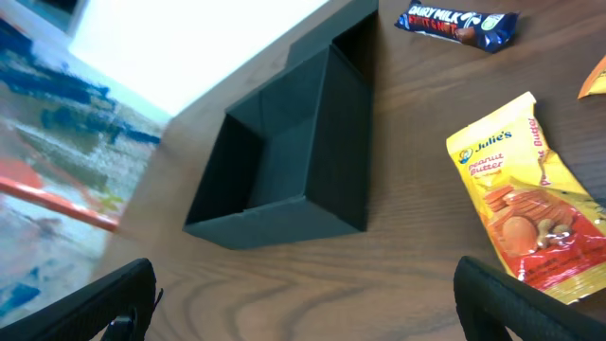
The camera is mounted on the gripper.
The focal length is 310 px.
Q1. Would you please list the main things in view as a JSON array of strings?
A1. ["dark grey box", "yellow and red Julie's packet", "Dairy Milk chocolate bar", "brown wooden table", "black gripper fingers"]

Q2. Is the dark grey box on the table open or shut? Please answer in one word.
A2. Open

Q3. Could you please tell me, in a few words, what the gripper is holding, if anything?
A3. Nothing

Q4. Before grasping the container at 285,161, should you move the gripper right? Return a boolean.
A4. false

